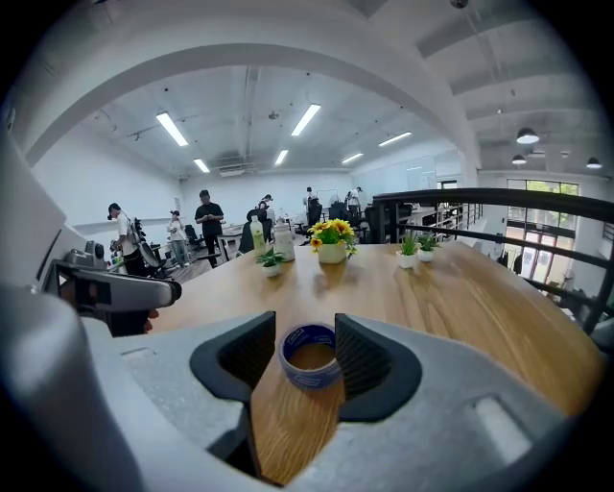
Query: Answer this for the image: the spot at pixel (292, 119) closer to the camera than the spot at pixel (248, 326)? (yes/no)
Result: no
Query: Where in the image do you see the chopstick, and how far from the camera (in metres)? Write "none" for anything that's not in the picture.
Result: none
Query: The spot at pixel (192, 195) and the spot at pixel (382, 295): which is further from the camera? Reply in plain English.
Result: The spot at pixel (192, 195) is the more distant one.
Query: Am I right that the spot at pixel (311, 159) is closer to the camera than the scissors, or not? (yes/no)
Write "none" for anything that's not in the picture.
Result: none
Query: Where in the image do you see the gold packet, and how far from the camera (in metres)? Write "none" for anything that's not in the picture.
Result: none
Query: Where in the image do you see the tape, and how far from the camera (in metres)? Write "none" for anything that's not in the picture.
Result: (309, 358), 0.19m
